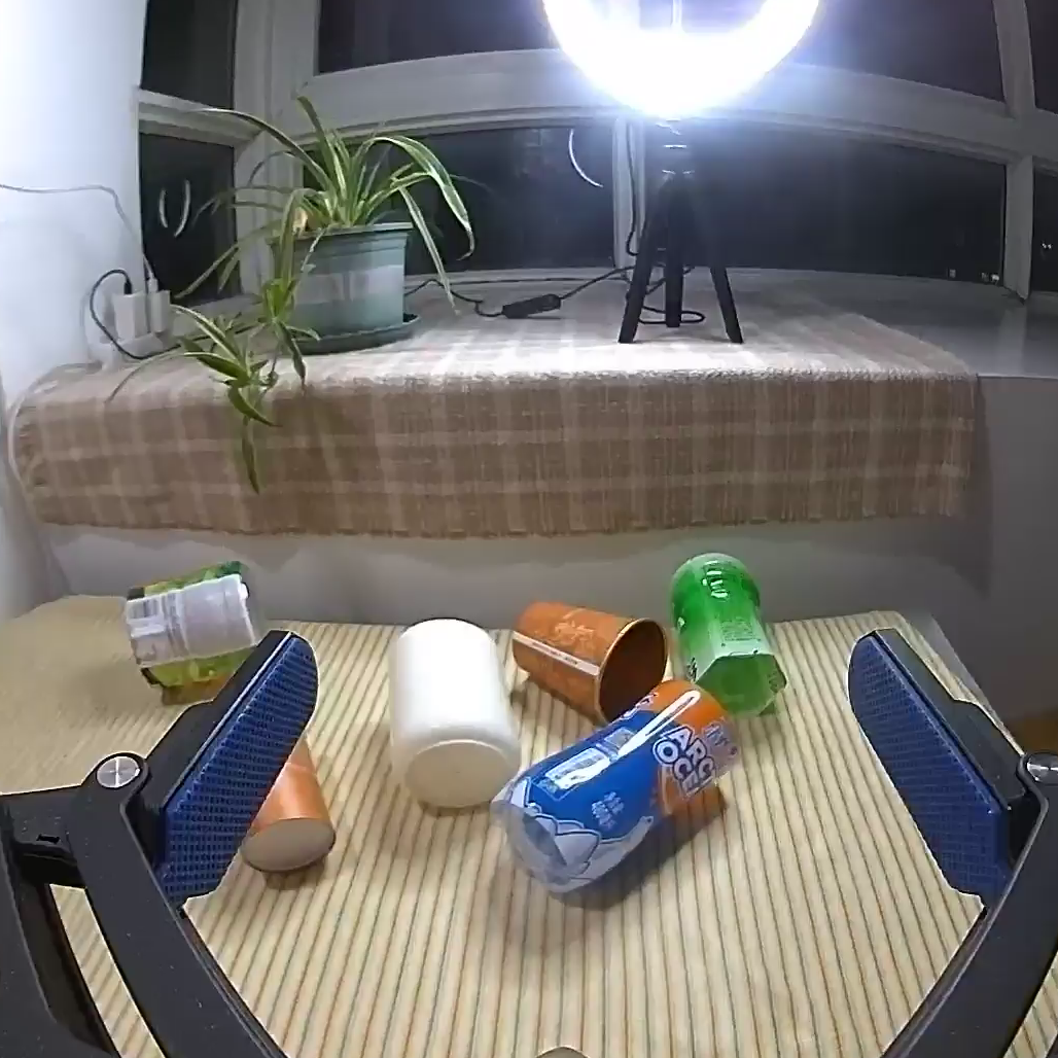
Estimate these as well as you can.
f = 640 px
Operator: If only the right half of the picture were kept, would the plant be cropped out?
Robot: yes
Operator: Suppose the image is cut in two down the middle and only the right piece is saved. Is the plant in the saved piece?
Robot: no
